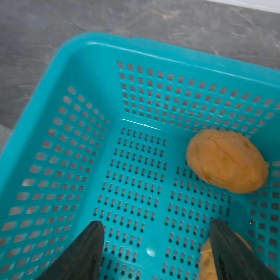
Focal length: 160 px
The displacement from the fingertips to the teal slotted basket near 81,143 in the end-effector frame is 88 mm left, 0 mm up and 96 mm forward.
